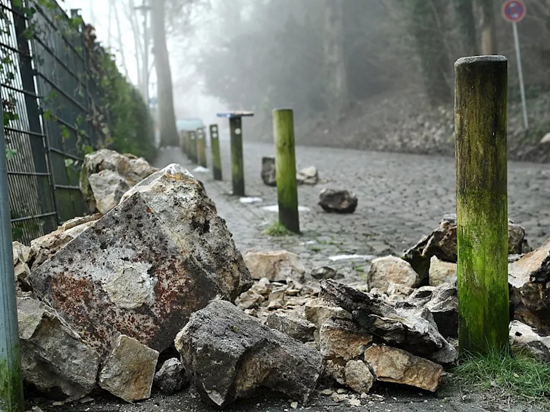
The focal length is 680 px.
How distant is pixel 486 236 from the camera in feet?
9.70

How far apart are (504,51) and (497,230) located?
1993 centimetres

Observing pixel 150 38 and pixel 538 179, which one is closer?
pixel 538 179

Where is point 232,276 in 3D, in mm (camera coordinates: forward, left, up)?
(3480, 215, -363)

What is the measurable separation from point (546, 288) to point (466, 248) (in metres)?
0.75

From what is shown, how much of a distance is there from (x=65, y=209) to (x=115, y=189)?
163 centimetres

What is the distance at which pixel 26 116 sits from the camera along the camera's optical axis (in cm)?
533

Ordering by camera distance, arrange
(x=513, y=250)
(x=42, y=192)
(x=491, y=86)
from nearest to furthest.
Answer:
(x=491, y=86) < (x=513, y=250) < (x=42, y=192)

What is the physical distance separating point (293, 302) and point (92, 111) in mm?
6483

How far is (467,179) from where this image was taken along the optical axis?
2.96 m

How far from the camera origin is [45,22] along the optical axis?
6670 mm

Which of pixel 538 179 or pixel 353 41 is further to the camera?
pixel 353 41

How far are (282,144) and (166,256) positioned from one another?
421 cm

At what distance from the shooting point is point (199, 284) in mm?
3290

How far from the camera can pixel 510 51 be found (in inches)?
817

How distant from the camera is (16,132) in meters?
4.89

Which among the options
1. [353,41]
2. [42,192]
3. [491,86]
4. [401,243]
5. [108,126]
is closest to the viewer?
[491,86]

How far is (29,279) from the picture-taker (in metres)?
3.20

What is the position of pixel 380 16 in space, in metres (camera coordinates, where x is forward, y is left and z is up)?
(29.17, -4.54, 8.15)

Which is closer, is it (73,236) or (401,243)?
(73,236)

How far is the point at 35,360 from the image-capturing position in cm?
286

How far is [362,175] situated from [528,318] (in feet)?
33.8

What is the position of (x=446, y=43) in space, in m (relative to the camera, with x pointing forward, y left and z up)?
(21.66, -5.46, 5.19)
